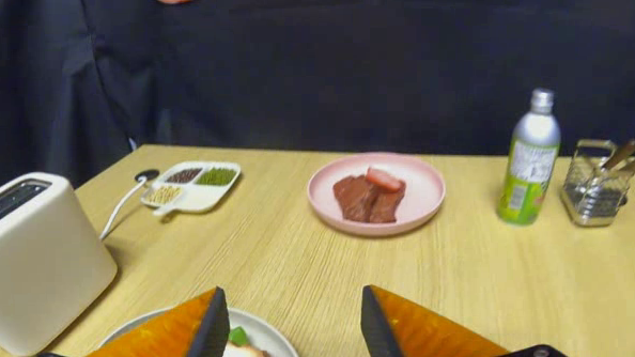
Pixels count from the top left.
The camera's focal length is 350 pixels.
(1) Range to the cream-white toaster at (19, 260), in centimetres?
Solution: around 23.3 centimetres
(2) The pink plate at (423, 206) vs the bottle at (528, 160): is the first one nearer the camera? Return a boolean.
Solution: false
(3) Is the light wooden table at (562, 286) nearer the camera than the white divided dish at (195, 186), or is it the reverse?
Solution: the light wooden table
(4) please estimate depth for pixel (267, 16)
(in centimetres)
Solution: around 65.1 centimetres
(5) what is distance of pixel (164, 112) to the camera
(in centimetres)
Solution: around 98.2 centimetres
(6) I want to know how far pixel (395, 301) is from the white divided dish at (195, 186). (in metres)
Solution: around 0.482 metres
